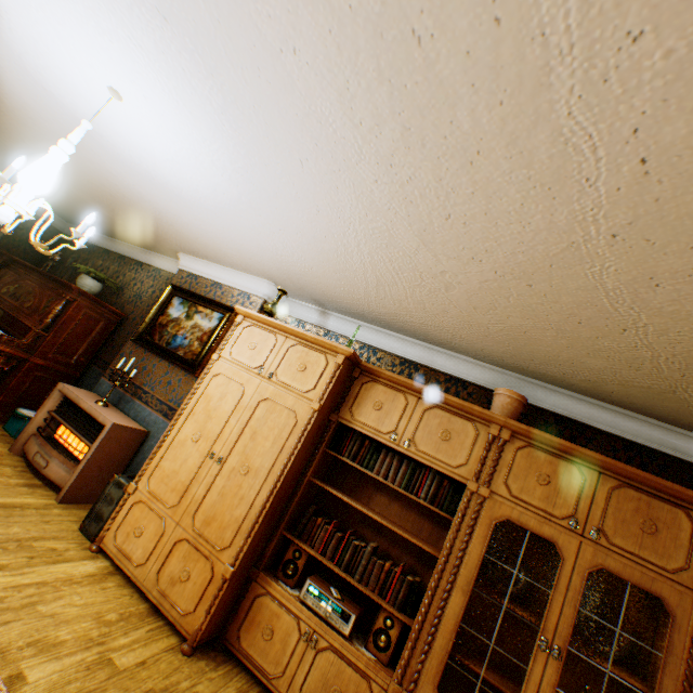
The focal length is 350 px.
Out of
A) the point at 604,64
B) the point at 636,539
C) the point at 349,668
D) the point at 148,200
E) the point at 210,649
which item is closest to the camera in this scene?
the point at 604,64

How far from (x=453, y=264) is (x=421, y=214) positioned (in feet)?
1.51

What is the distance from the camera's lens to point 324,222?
8.70 feet

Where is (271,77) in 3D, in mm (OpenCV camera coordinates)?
(-372, -1330, 1713)

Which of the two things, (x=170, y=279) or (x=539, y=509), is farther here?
(x=170, y=279)

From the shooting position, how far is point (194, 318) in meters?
4.75

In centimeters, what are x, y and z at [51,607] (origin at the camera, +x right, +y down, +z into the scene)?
(-197, 174, 231)

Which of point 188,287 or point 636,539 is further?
point 188,287

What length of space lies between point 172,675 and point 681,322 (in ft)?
12.4

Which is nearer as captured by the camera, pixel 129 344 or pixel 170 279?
pixel 129 344

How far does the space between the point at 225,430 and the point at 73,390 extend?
2388mm

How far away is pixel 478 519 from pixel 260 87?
10.1 feet

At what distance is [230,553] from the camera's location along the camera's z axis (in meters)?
2.74

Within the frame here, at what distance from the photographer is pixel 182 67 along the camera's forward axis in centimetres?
193

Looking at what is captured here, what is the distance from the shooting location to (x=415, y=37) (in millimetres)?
1266

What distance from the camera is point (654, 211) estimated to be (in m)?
1.42

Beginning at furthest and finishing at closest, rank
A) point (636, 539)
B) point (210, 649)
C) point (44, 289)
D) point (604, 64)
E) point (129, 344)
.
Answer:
point (44, 289)
point (129, 344)
point (210, 649)
point (636, 539)
point (604, 64)

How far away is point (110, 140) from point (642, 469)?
545cm

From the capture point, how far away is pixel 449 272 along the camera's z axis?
8.05 feet

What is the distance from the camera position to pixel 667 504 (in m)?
2.29

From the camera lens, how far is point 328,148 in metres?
1.96

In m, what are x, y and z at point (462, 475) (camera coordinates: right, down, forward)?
(0.91, 1.01, 2.71)

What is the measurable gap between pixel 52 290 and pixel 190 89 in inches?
190
